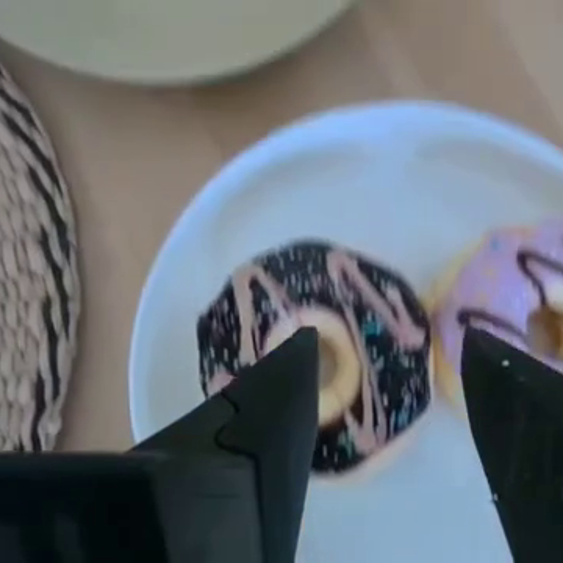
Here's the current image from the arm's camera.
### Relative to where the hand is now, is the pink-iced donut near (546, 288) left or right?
Right

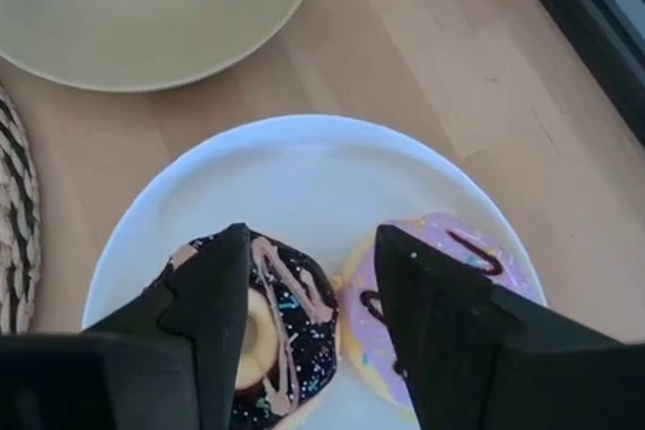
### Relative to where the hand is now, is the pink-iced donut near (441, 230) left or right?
Right

